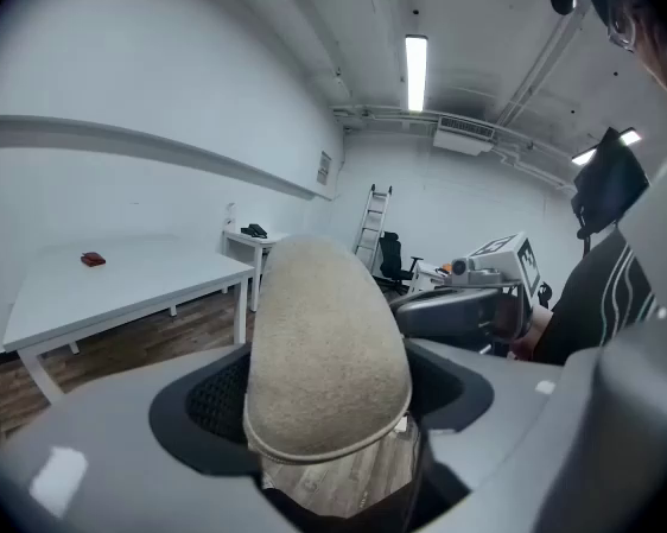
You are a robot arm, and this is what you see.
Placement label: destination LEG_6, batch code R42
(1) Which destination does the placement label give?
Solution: The label gives LEG_6 as the destination.
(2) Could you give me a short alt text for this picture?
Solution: A wide-angle view from a gripper holding a beige fuzzy item in a white room with tables, a ladder and a person at the right edge.
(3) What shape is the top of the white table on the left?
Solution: Rectangular
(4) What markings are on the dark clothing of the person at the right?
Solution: The dark clothing has thin, pale curved stripes running along it.
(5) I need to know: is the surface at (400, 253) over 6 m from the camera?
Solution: No.
